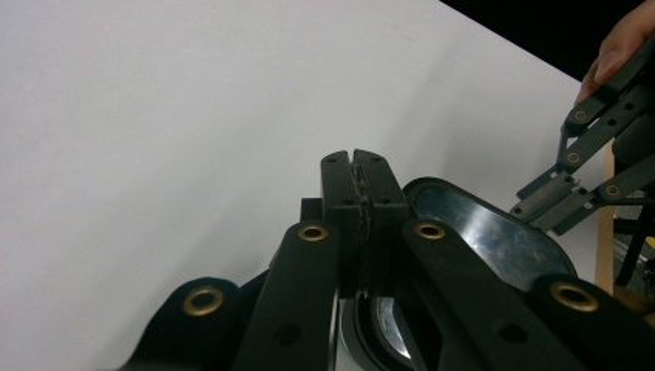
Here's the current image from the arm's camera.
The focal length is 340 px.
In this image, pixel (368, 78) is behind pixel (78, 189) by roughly 113 mm.
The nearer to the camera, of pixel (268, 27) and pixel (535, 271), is pixel (535, 271).
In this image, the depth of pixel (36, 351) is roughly 141 mm.
